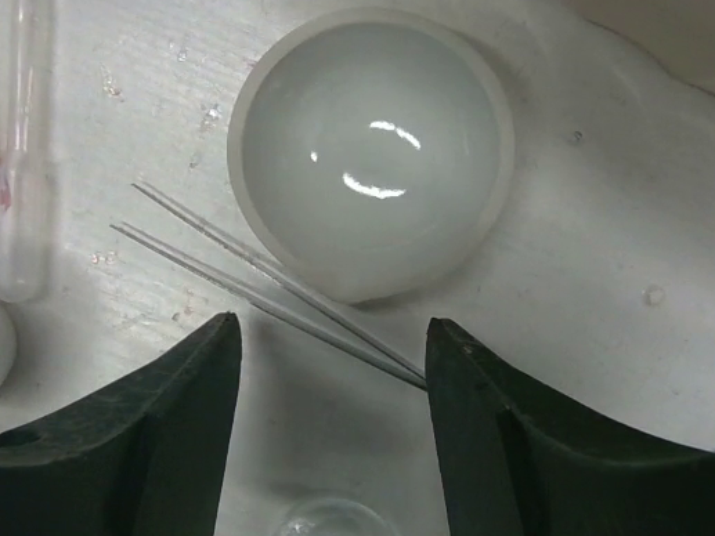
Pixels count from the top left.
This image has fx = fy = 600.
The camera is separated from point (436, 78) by 15.6 cm.
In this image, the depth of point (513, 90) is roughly 15.7 cm.
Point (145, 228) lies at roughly 16.3 cm from the camera.
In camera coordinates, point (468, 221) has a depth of 15.8 cm.
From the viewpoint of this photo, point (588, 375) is 16.2 cm away.
